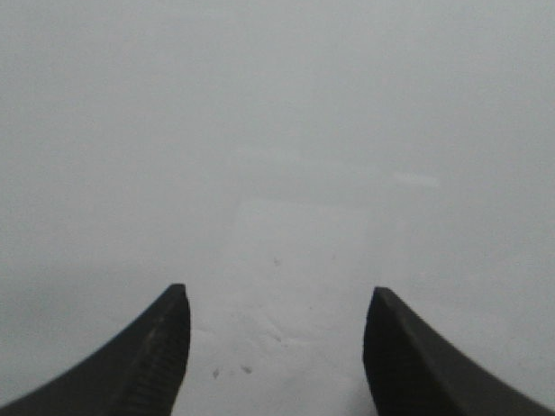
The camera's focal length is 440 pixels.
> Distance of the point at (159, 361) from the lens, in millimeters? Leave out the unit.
86
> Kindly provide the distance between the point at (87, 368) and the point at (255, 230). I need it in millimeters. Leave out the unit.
156
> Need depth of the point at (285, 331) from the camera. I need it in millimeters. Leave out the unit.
254
